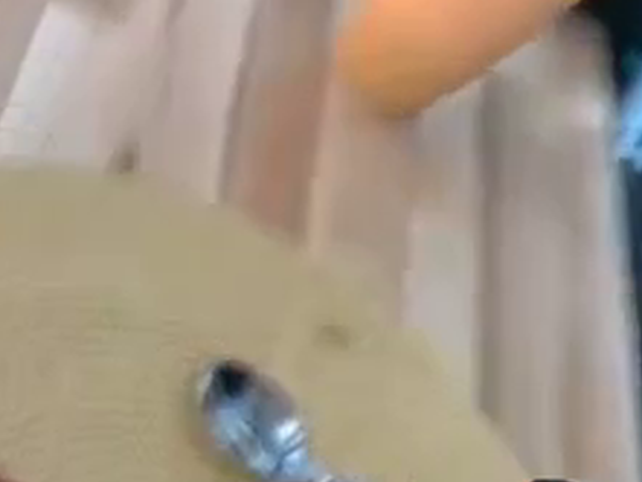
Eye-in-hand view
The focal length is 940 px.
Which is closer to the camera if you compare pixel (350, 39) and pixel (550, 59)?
pixel (350, 39)

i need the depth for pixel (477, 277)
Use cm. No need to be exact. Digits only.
45

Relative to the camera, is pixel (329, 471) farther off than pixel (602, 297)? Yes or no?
No

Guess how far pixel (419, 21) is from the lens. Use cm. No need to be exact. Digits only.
43

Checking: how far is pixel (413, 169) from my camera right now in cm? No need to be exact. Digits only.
46

